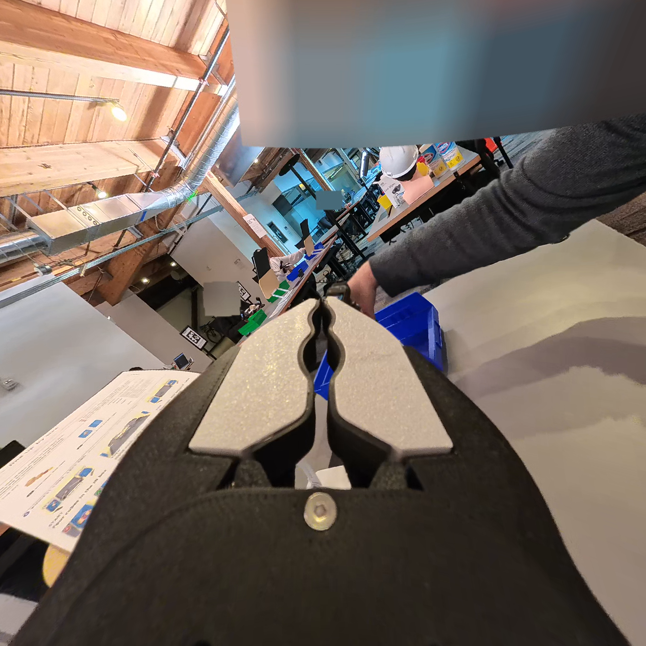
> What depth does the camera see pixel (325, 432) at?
26.2 inches
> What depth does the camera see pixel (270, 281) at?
118.3 inches
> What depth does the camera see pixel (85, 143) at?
122.5 inches
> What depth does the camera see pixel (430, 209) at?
72.4 inches
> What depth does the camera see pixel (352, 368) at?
3.4 inches
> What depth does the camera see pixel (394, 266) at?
20.0 inches
